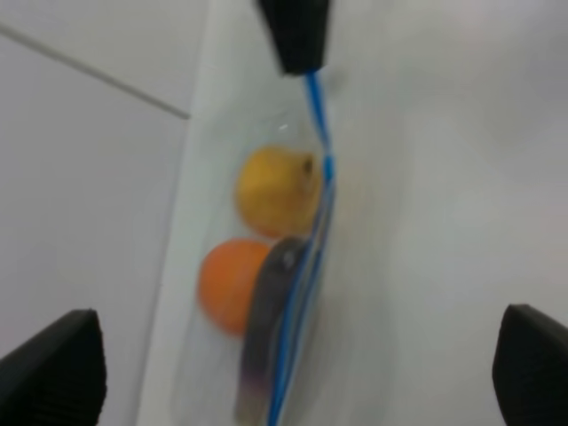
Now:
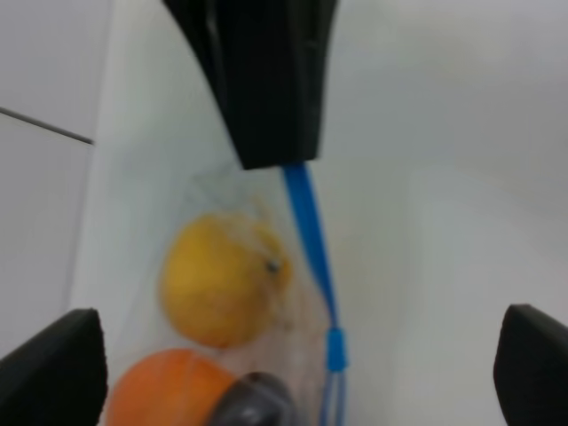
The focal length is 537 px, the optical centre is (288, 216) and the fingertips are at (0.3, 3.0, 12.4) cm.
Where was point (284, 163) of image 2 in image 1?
[307, 71]
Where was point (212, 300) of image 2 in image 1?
[268, 195]
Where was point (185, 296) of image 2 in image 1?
[251, 193]
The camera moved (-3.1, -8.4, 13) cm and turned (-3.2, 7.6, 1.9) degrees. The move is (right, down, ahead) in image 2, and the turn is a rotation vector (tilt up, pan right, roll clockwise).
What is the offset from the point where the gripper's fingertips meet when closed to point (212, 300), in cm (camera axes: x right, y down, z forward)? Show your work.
Match in image 1: (268, 195)
Lens distortion: small
Without the rotation = (268, 195) rotated by (3.2, -7.6, -1.9) degrees = (194, 166)
Disparity in y = 166 − 300 = -134 px
Pixels from centre = 166 − 216 = -50 px
Depth = (focal length × move down − pixels from centre × move ahead) / disparity = (537 × (-8.4) − (-50) × 13) / (-134) = (-4510.8 − (-650)) / (-134) = -3860.8 / (-134) = 28.8 cm
Right of the camera = (x − centre x) × depth / focal length = (212 − 288) × 28.8 / 537 = -4.1 cm
Down from the camera = (y − centre y) × depth / focal length = (300 − 216) × 28.8 / 537 = 4.5 cm
Offset = (right, down, depth) − fingertips = (-4.1, 4.5, 28.8) − (0.3, 3.0, 12.4) = (-4.4, 1.5, 16.4) cm
Would the fingertips close on that exact spot? no
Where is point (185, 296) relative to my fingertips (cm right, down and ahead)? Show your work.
Match in image 1: (251, 193)
Lens distortion: small
Without the rotation = (251, 193) rotated by (3.2, -7.6, -1.9) degrees = (177, 165)
Disparity in y = 165 − 296 = -131 px
Pixels from centre = 165 − 216 = -51 px
Depth = (focal length × move down − pixels from centre × move ahead) / disparity = (537 × (-8.4) − (-51) × 13) / (-131) = (-4510.8 − (-663)) / (-131) = -3847.8 / (-131) = 29.4 cm
Right of the camera = (x − centre x) × depth / focal length = (185 − 288) × 29.4 / 537 = -5.6 cm
Down from the camera = (y − centre y) × depth / focal length = (296 − 216) × 29.4 / 537 = 4.4 cm
Offset = (right, down, depth) − fingertips = (-5.6, 4.4, 29.4) − (0.3, 3.0, 12.4) = (-5.9, 1.4, 17.0) cm
Would the fingertips close on that exact spot? no
